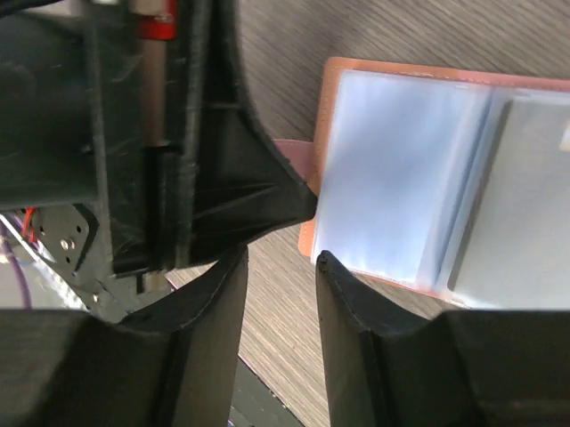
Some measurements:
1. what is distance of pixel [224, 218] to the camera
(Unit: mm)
Close to 145 mm.
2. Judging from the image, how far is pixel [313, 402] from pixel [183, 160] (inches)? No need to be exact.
Straight line: 8 in.
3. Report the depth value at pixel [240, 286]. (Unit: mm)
Roughly 135 mm from the viewpoint.
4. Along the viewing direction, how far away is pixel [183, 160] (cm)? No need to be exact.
Pixel [183, 160] sits about 11 cm away.
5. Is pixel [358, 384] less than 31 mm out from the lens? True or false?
False.
